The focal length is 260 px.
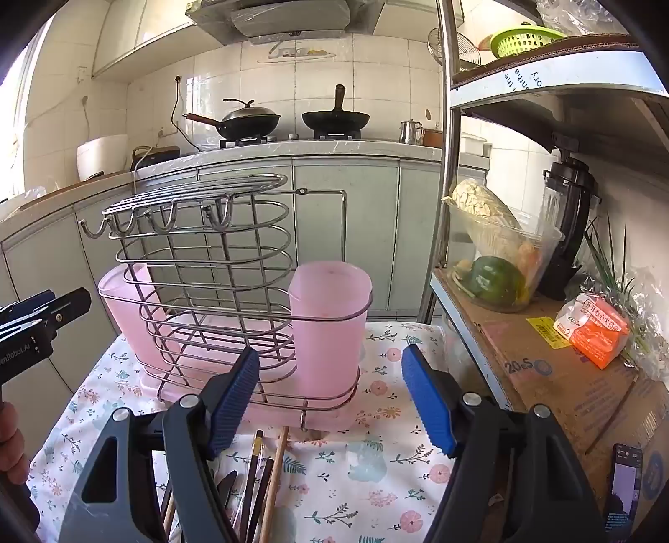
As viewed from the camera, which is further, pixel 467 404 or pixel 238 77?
pixel 238 77

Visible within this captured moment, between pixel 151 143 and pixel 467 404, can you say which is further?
pixel 151 143

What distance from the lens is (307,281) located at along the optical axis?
184 millimetres

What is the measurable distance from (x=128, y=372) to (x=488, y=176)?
122.5 centimetres

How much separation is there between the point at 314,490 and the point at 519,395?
0.25m

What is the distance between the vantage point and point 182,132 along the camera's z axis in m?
1.21

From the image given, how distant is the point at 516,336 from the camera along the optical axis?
31.3 centimetres

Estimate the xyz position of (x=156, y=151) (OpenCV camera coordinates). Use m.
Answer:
(-0.893, -0.669, 0.950)

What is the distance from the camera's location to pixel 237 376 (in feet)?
0.29

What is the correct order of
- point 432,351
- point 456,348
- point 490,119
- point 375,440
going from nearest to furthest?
point 375,440, point 432,351, point 490,119, point 456,348

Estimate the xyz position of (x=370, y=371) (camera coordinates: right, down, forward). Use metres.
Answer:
(0.047, 0.110, 0.310)

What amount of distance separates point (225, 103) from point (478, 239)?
4.982 feet

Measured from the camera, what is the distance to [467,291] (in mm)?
411

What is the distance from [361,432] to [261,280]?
0.92m

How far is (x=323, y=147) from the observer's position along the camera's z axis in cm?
81.6

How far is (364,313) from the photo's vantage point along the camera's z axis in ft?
0.57

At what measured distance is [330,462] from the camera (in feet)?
0.69
